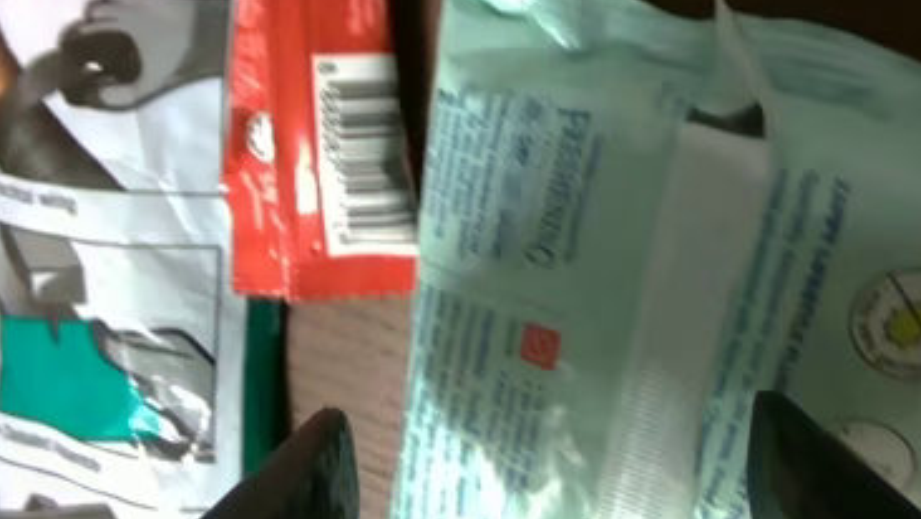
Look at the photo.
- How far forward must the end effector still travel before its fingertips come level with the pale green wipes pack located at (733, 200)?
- Approx. 1.3 cm.
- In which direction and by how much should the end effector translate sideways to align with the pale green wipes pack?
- Right: 2.3 cm.
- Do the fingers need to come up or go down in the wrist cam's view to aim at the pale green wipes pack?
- Up.
